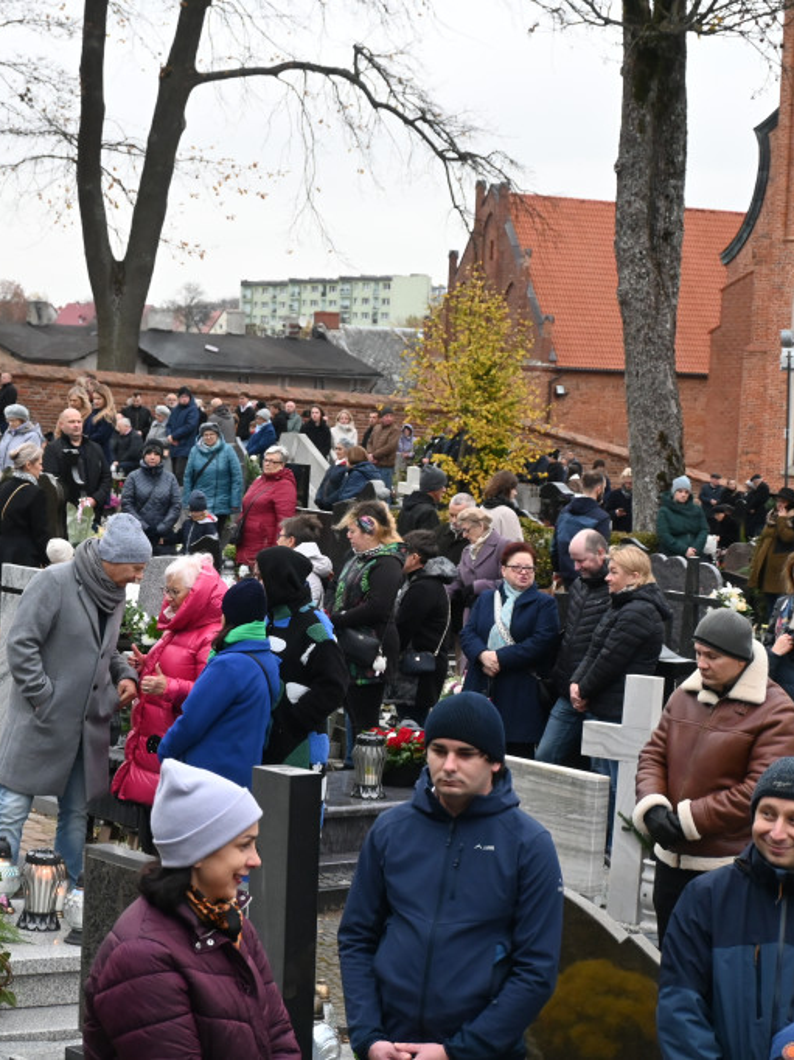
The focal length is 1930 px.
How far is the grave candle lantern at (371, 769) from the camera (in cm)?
1076.6
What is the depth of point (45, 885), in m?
8.156
